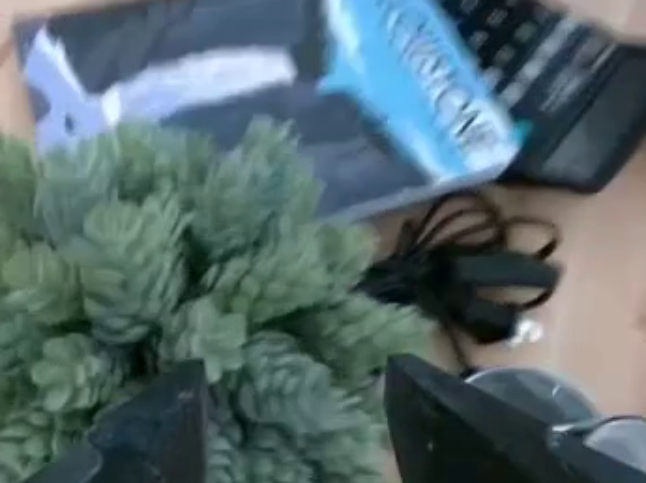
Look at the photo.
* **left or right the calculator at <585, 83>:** right
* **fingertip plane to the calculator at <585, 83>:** 23.4 centimetres
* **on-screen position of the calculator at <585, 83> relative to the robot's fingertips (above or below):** above
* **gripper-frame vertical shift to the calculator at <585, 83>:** up 4.7 centimetres
